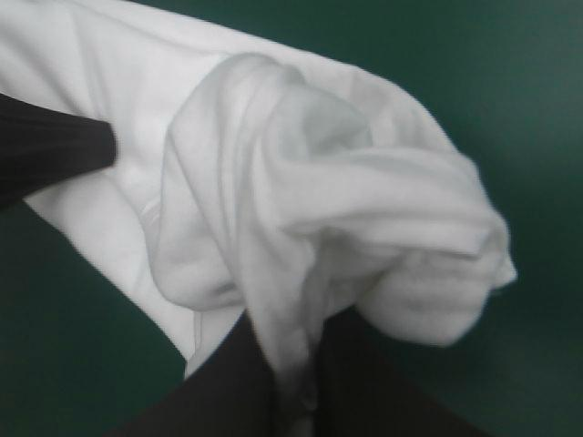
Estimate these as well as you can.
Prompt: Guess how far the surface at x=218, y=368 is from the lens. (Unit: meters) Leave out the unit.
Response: 0.078

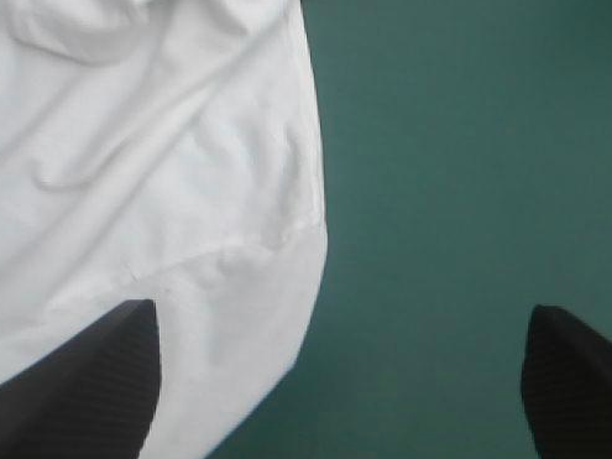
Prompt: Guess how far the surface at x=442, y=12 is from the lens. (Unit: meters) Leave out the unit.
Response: 0.396

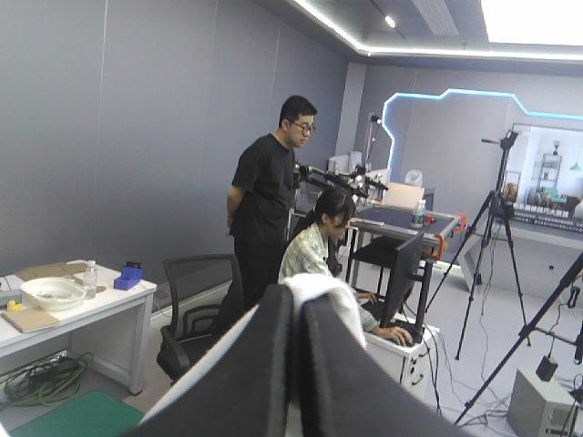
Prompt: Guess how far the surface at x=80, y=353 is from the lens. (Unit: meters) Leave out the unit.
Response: 2.805

